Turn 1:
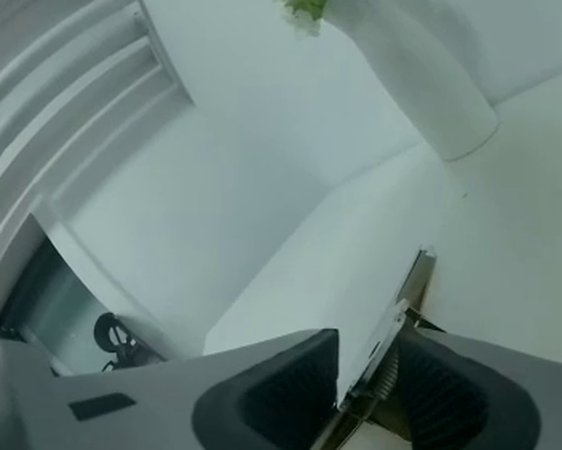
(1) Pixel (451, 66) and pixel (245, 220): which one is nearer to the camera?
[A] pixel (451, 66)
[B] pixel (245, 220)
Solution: A
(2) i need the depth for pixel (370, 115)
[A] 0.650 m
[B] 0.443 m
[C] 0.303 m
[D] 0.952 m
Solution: B
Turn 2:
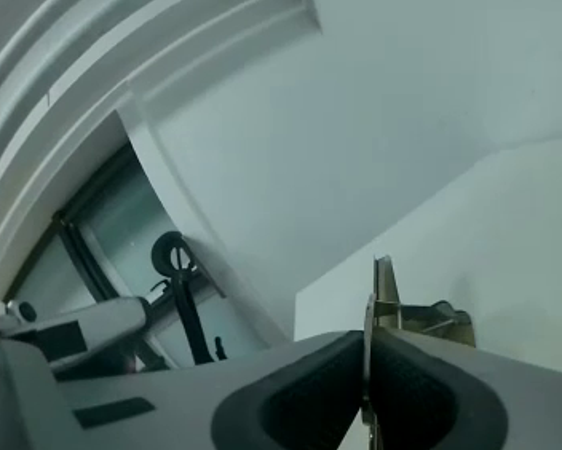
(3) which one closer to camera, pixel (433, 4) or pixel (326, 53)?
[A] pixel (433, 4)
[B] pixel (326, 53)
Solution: A
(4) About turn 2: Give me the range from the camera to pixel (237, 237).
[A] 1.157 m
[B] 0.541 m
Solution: A
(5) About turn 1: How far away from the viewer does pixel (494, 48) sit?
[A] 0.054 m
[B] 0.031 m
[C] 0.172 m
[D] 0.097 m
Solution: C
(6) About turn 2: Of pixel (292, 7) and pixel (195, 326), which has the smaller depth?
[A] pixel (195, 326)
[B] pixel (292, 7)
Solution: A
